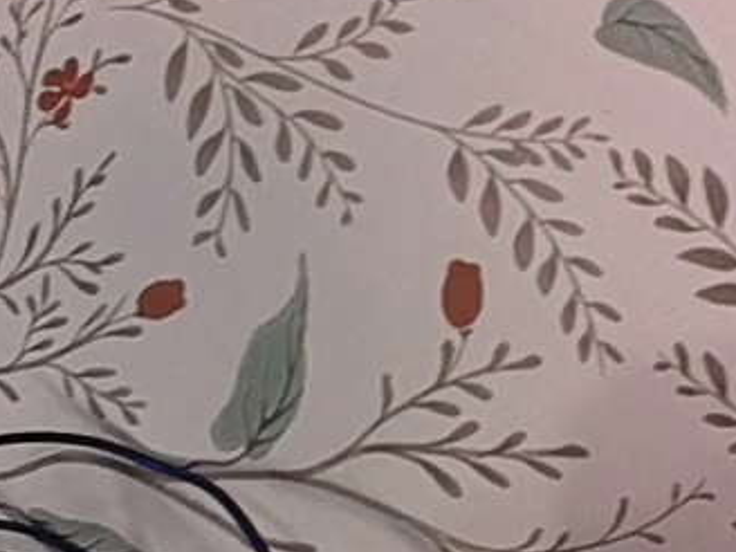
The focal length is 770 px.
[request] What distance separates the spot at pixel column 481, row 77 from the camera? (Unit: centimetres) Reply in plain English.
[reply] 11.3 cm, roughly.
[request] As seen in the photo, which lies farther from the camera: the spot at pixel column 557, row 238 or the spot at pixel column 23, row 292? Reply in plain English.
[reply] It would be the spot at pixel column 23, row 292.
[request] At what distance from the camera does the spot at pixel column 606, row 335 appear? (Unit: centimetres) Reply in plain English.
[reply] Depth: 10.4 cm.
[request] Give me the range from the camera to the spot at pixel column 371, row 160. (Unit: centimetres) Reply in plain English.
[reply] The spot at pixel column 371, row 160 sits about 11.6 cm away.
[request] I want to know how far the spot at pixel column 488, row 144 is from the camera. (Unit: centimetres) Reply in plain English.
[reply] The camera is 11.1 cm from the spot at pixel column 488, row 144.
[request] the camera and the spot at pixel column 521, row 310 less than 20 cm apart? Reply YES or NO.
[reply] YES
